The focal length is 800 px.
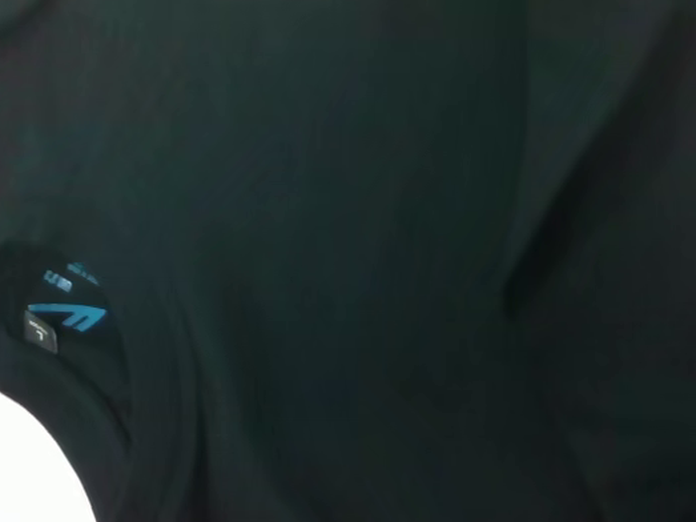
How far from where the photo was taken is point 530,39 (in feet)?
0.753

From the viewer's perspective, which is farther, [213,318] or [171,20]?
[171,20]

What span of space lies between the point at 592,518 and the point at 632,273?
2.44 inches

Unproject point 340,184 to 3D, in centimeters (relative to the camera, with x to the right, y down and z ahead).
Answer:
(-0.3, -2.5, 26.0)

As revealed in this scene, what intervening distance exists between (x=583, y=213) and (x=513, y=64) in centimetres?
5.1

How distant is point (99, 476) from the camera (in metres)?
0.292

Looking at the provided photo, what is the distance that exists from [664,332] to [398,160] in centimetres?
9.5

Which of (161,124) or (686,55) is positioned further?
(161,124)

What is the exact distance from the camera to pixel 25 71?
36.8cm

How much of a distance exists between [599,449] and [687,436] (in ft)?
0.069

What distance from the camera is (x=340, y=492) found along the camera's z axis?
0.784ft

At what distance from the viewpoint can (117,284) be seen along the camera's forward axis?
307mm

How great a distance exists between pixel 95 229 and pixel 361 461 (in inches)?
5.92

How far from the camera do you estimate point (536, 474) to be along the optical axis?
208 mm

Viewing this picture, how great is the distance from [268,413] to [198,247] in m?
0.068

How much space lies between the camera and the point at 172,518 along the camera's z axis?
10.55 inches

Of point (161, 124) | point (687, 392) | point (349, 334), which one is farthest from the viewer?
point (161, 124)

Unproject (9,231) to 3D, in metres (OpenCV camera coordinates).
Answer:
(-0.143, -0.013, 0.347)

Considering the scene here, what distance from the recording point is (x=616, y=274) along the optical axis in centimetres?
20.6

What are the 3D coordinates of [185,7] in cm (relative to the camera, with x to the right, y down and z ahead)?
(-6.3, -9.8, 31.8)

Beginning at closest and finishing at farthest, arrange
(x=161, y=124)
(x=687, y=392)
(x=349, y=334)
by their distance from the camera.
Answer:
1. (x=687, y=392)
2. (x=349, y=334)
3. (x=161, y=124)

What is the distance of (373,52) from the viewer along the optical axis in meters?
0.263

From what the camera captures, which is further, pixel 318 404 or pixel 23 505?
pixel 23 505
